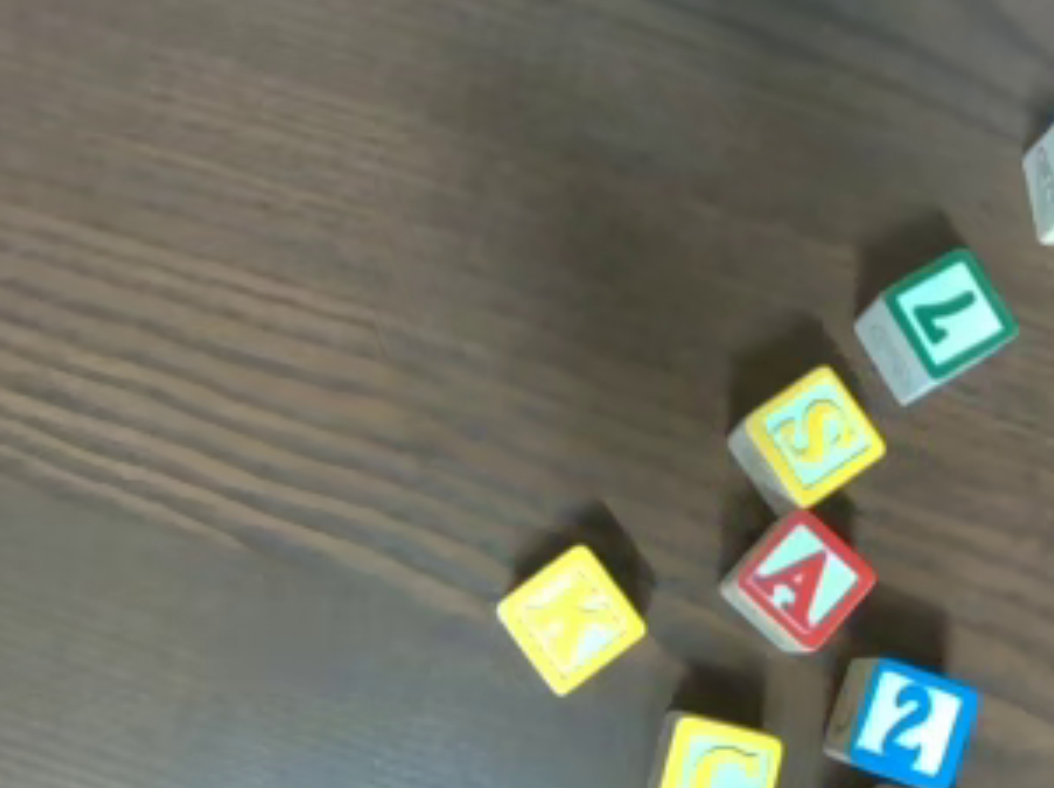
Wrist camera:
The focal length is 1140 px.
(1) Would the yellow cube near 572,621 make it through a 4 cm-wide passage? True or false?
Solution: True
